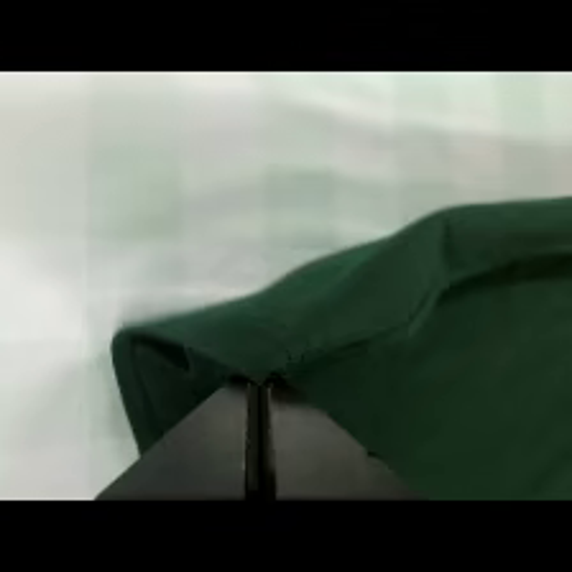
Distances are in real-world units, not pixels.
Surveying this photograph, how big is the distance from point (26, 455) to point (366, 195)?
193 millimetres

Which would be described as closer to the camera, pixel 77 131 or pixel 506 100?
pixel 77 131

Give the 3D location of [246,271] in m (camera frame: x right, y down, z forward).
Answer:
(-0.009, -0.011, 0.269)

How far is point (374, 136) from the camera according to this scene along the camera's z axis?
0.310 meters

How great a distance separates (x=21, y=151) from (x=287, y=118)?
0.120 m

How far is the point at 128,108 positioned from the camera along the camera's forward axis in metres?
0.250

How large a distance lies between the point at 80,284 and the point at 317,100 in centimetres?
14.4

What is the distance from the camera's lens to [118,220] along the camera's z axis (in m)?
0.244

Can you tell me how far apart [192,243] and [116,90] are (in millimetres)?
69

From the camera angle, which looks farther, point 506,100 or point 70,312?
point 506,100

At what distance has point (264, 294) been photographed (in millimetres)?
269

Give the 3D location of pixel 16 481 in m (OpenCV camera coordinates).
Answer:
(-0.090, 0.067, 0.220)

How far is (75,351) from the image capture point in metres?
0.233

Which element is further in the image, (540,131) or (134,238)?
(540,131)

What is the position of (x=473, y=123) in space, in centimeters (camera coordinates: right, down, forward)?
(11.7, -9.7, 34.6)

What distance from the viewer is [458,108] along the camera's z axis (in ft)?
1.114

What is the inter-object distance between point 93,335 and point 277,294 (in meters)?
0.080

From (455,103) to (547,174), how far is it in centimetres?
8.1

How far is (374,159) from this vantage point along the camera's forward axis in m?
0.309

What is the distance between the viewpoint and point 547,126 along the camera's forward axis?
37.6cm

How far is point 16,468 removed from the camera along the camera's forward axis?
220 mm
